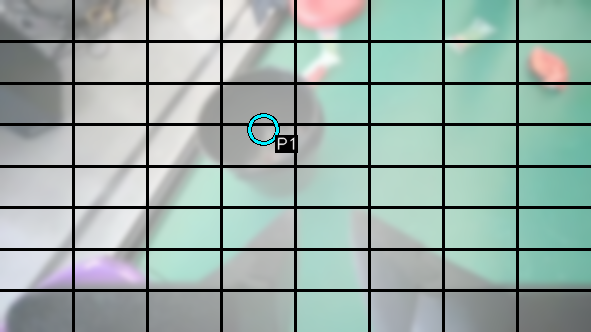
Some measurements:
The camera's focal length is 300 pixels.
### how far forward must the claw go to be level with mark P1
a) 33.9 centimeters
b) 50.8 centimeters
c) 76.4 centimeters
a

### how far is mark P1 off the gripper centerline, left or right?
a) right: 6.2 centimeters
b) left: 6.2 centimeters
b

